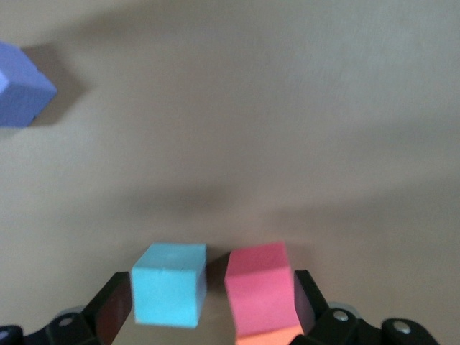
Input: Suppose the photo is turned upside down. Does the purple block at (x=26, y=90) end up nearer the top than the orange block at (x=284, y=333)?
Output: No
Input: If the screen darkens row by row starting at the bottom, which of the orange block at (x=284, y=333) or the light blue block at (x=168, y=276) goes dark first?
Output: The orange block
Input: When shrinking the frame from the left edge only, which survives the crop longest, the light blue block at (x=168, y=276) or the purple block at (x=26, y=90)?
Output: The light blue block
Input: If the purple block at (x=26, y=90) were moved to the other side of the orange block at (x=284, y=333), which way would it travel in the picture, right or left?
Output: Right
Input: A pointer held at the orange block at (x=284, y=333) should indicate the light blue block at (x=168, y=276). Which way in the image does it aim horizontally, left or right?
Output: Left
